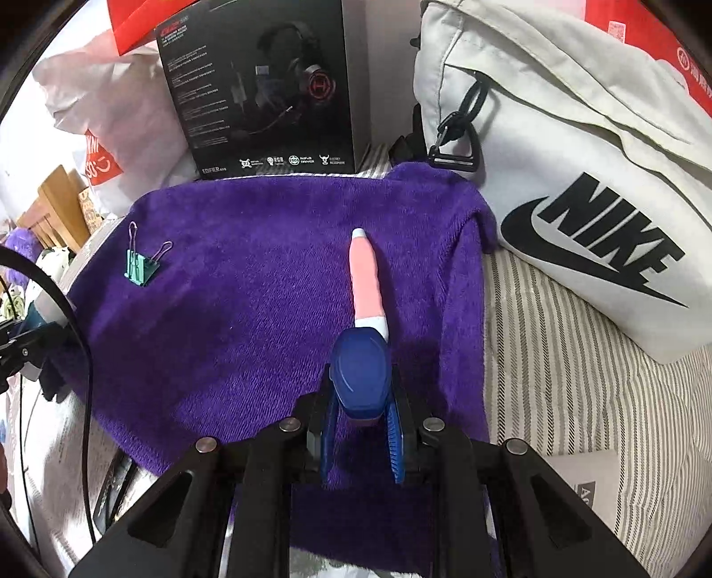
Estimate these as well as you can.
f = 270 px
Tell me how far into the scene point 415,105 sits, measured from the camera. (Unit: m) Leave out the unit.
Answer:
0.253
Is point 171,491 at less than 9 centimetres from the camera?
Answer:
Yep.
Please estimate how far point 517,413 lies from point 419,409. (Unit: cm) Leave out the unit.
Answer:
7.4
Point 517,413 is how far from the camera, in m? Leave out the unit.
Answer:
0.118
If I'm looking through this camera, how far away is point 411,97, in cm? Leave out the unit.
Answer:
24.7
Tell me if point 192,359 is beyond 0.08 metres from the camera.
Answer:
Yep.
